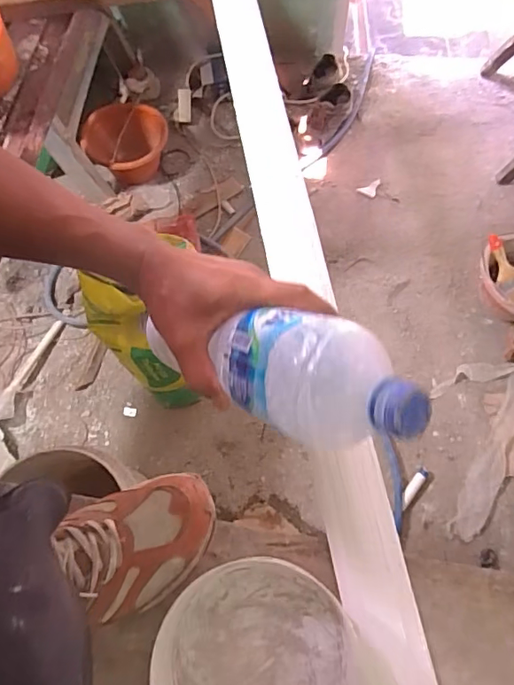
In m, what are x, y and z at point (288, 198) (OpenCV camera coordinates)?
(0.042, -0.191, 0.640)

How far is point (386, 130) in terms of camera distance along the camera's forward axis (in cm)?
170.2

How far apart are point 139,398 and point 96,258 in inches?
42.24

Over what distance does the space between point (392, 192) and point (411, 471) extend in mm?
862

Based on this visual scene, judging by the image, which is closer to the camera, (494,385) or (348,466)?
(348,466)

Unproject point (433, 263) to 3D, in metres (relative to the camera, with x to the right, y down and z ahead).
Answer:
(0.547, -0.250, 1.521)

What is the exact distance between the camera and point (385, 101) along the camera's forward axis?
1742mm

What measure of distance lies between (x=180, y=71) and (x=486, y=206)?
1.171 metres

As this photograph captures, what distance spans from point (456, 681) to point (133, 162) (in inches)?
58.82

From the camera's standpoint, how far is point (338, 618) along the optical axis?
0.508m

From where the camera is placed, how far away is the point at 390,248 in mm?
1520

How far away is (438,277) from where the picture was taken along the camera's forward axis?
1493 millimetres

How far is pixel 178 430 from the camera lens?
1.390 meters

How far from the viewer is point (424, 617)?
521 mm

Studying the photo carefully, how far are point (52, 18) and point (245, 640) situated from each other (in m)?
0.994

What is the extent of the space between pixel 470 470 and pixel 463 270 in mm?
567

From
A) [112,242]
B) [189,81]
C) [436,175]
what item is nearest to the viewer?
[112,242]

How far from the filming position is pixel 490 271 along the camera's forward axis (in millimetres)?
1360

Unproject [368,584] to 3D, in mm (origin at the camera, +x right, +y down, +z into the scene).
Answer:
(111, 236, 518)

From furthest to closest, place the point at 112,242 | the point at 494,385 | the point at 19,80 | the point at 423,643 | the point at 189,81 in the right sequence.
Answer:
the point at 189,81 → the point at 494,385 → the point at 19,80 → the point at 423,643 → the point at 112,242

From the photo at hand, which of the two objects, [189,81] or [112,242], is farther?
[189,81]

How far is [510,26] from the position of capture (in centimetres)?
210.2
